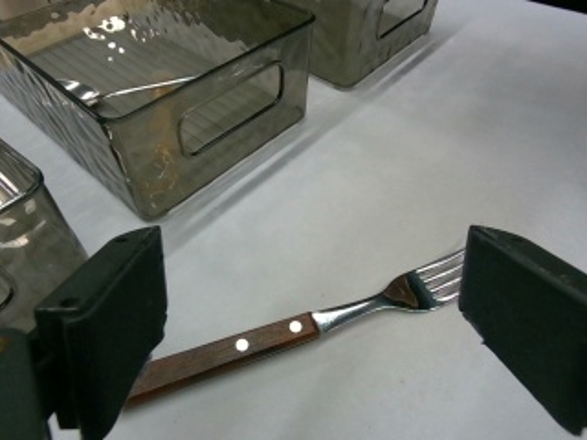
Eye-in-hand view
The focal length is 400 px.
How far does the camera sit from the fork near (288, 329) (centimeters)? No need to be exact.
About 19 centimeters from the camera.
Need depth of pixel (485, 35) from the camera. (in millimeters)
Roughly 399 millimeters from the viewpoint.
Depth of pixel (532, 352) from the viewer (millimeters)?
I'd say 77 millimeters.
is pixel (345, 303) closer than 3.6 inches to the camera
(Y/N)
N
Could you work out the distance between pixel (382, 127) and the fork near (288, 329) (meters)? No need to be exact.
Approximately 0.18 meters.
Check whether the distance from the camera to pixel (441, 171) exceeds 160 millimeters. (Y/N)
Y
